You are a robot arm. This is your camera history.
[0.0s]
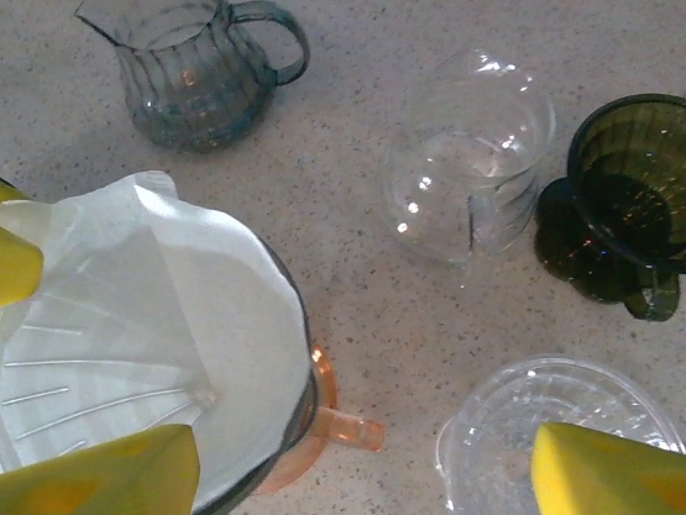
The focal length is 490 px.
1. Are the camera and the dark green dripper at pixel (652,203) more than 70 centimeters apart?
Nope.
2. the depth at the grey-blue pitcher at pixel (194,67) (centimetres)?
29.9
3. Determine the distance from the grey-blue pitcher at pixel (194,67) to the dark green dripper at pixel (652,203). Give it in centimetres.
29.4
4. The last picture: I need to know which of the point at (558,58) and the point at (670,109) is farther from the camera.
point at (558,58)
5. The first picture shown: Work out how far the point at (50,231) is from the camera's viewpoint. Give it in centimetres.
15.8
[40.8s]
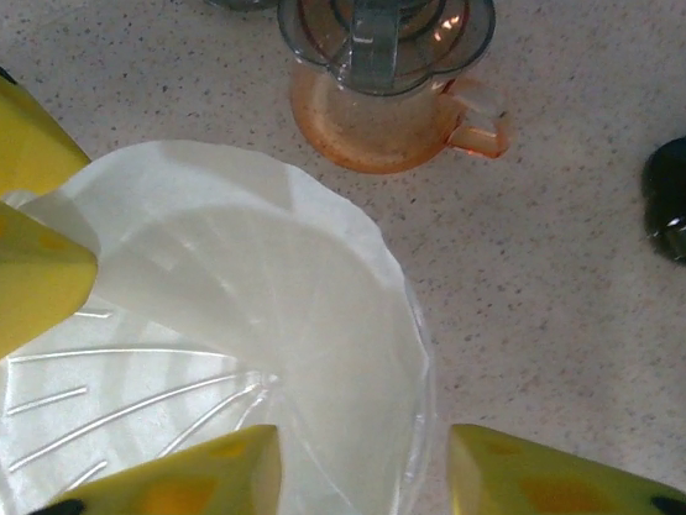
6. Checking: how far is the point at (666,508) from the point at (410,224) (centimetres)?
23.1
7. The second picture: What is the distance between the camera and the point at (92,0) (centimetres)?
32.1
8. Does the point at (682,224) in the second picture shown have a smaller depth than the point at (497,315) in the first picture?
Yep.
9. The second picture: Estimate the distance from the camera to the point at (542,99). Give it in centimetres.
29.3
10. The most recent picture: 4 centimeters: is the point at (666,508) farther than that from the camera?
Yep.
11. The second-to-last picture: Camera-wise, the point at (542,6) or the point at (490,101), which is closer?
point at (490,101)
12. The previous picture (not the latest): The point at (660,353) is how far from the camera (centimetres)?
29.8
